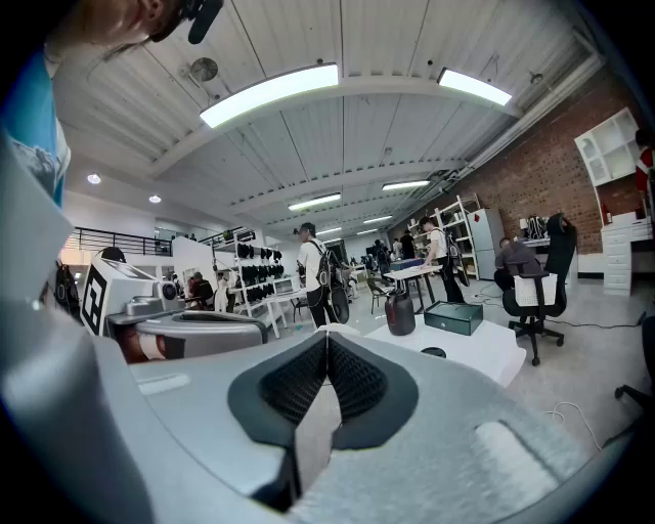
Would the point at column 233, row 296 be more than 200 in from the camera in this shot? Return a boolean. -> False
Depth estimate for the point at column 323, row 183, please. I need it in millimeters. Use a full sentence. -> In this image, the depth of the point at column 323, row 183 is roughly 3000 mm.
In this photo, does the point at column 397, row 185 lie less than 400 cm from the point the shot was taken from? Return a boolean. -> True
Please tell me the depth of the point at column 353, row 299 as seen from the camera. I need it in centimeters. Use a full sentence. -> The point at column 353, row 299 has a depth from the camera of 414.2 cm.
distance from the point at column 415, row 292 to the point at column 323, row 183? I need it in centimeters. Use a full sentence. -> From the point at column 415, row 292 to the point at column 323, row 183 it is 324.4 cm.
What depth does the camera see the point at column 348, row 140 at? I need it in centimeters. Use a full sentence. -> The estimated depth of the point at column 348, row 140 from the camera is 203.2 cm.
